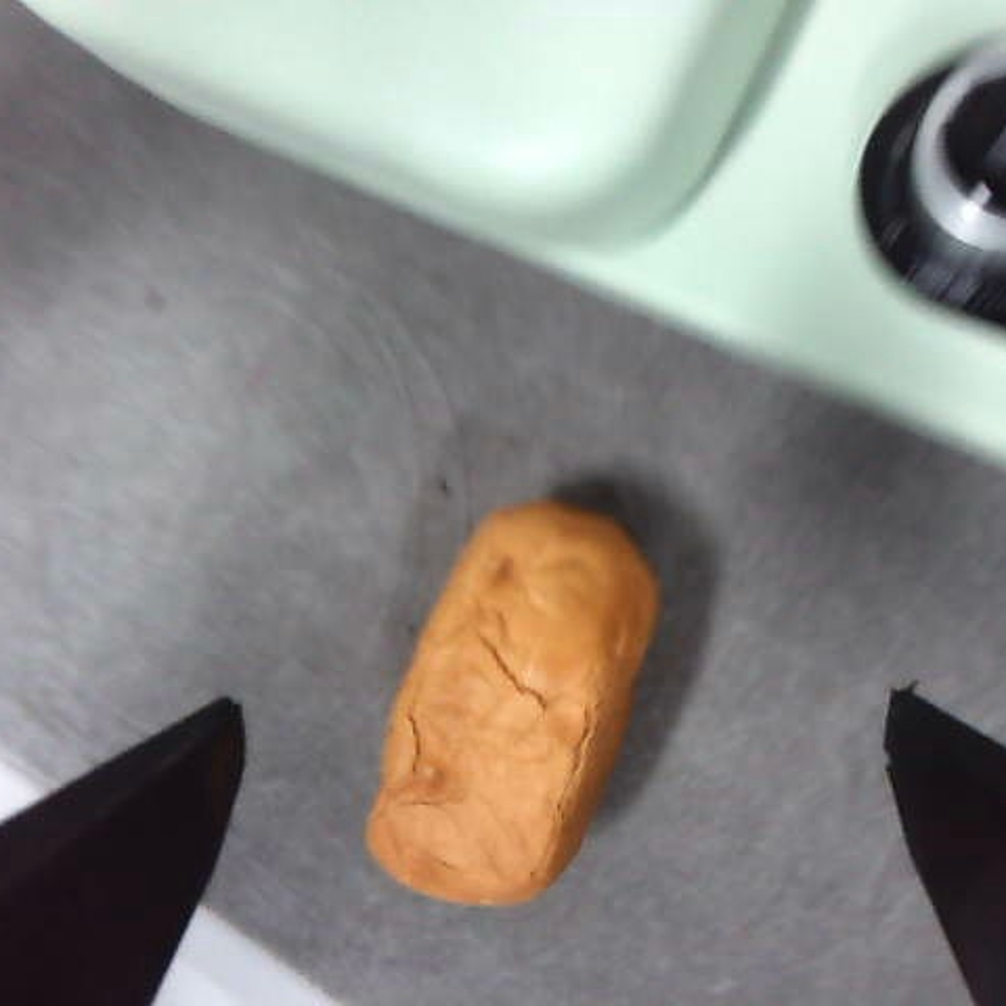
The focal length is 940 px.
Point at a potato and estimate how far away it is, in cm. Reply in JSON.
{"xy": [516, 705], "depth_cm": 19.6}
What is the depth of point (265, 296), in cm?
27.2
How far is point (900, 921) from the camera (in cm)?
21.7
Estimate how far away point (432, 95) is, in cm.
16.1
